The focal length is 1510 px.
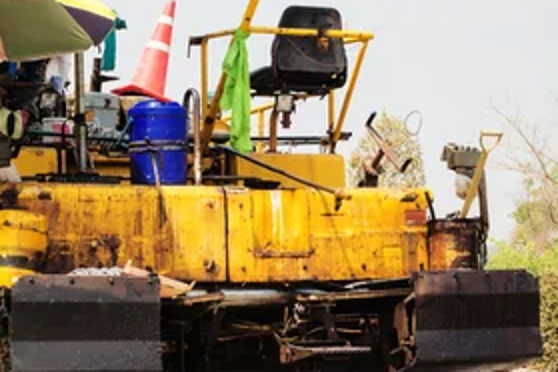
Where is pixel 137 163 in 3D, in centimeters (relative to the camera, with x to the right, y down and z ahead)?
(-100, -16, 1072)

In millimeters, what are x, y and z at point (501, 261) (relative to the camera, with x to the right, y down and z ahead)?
(3591, 1217, 24220)

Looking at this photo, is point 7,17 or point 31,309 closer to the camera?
point 31,309

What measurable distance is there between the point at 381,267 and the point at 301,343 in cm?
94

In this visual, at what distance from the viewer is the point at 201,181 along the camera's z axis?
1074cm

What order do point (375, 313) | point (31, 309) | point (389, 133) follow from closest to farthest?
point (31, 309)
point (375, 313)
point (389, 133)

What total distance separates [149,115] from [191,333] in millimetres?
1573

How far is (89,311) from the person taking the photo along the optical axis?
915cm

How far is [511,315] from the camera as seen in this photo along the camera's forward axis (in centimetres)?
1046

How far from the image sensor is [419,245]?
430 inches

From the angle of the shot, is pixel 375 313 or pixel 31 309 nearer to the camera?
pixel 31 309

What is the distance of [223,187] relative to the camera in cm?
1050

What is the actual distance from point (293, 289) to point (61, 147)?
2.08 meters

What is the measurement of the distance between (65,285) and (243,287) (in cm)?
162

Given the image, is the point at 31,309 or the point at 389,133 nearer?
the point at 31,309

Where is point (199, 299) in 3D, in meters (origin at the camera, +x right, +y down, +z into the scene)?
(-0.51, 0.72, 9.69)

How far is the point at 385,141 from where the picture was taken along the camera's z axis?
11344mm

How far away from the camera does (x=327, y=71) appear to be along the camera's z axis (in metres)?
11.6

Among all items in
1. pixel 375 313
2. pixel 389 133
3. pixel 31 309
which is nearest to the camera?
pixel 31 309

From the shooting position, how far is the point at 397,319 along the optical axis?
34.5 feet

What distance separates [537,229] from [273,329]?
26.1 metres

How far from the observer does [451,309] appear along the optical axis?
33.5 ft

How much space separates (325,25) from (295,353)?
284 cm
